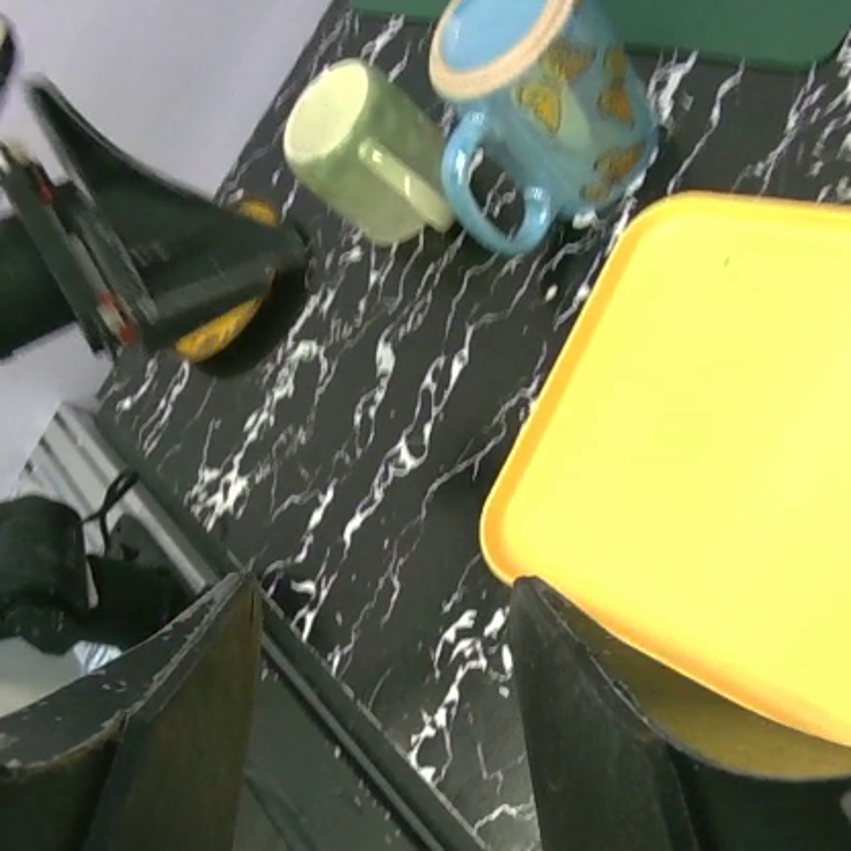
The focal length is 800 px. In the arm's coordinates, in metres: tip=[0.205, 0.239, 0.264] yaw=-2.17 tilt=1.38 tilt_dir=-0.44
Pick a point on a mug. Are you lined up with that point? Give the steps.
Mug: at (541, 82)
Where the gripper would land if lowered vertically: (758, 743)
Gap right in the picture ≈ -0.013 m
Gap up in the picture ≈ 0.295 m
Picture right, in the arm's axes = (cos(yaw), sin(yaw)) = (cos(-2.17), sin(-2.17)) = (-0.564, -0.826)
Picture up, in the arm's axes = (-sin(yaw), cos(yaw)) = (0.826, -0.564)
Move = gap right × picture right + gap up × picture up = -0.013 × (-0.564, -0.826) + 0.295 × (0.826, -0.564) = (0.251, -0.156) m
Target = tip + move = (0.205, 0.239) + (0.251, -0.156) = (0.456, 0.083) m
Distance to move = √(0.251² + (-0.156)²) = 0.296 m
Lined up (within 0.02 m)? 0.296 ≥ 0.02, so no
